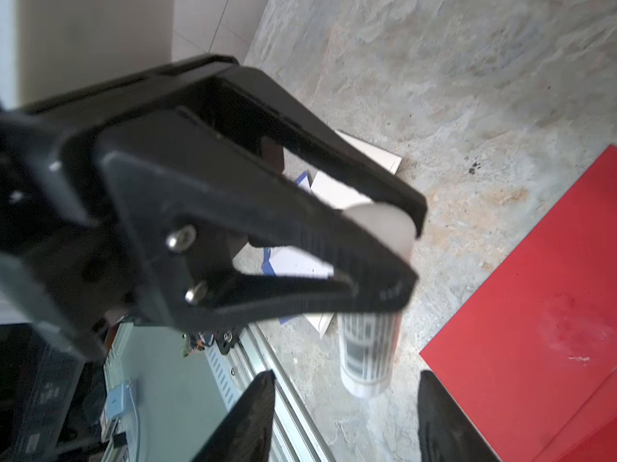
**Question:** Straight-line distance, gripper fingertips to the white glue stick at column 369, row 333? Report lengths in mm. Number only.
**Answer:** 20

